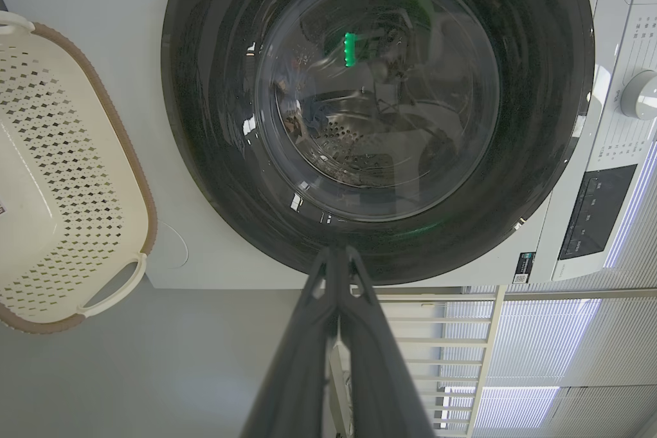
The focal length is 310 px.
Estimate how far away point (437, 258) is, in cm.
41.7
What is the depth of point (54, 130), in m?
0.382
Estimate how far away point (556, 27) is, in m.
0.277
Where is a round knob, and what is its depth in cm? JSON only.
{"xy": [646, 94], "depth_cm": 31.0}
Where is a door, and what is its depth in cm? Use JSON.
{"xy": [379, 123], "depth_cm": 41.4}
